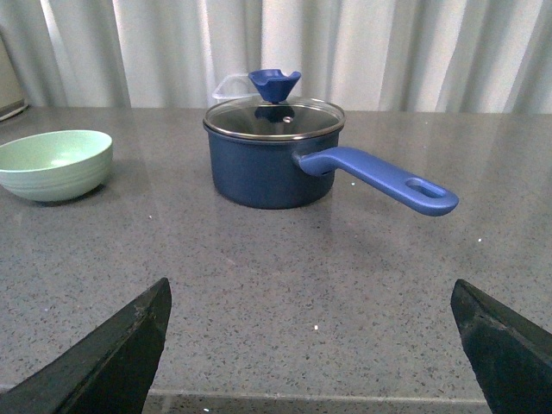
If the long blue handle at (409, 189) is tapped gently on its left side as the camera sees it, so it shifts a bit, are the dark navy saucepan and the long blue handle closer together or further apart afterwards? further apart
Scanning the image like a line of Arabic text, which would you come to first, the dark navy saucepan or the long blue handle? the long blue handle
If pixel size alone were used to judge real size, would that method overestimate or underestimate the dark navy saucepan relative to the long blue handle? underestimate
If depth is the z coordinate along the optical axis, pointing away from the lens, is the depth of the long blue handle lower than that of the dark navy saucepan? yes
